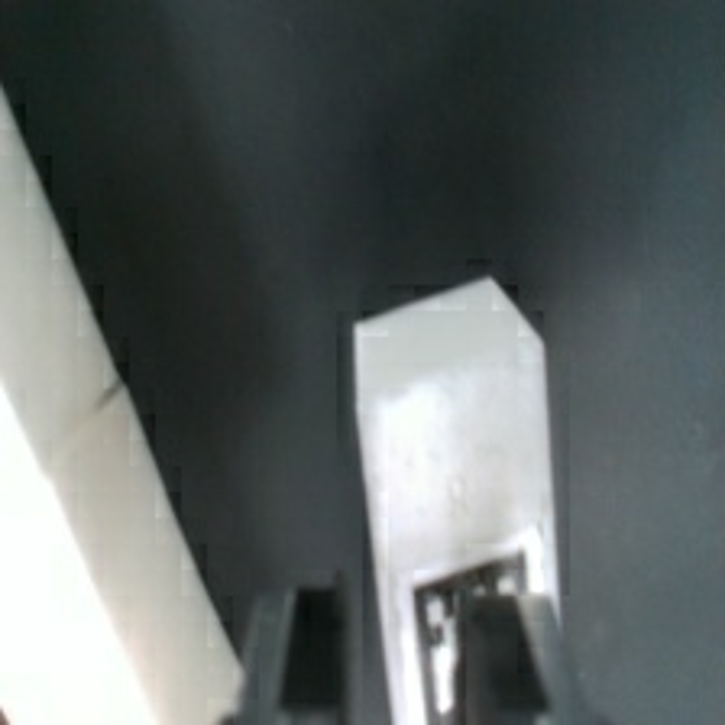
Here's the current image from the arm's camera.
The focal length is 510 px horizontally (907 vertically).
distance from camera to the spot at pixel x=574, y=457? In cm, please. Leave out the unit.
11.6
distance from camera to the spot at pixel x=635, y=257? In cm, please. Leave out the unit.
11.0
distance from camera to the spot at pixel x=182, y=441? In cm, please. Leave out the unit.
11.2
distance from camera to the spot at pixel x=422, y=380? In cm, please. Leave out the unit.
8.2
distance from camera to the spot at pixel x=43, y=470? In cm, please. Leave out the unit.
8.3
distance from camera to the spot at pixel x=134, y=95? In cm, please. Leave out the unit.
10.1
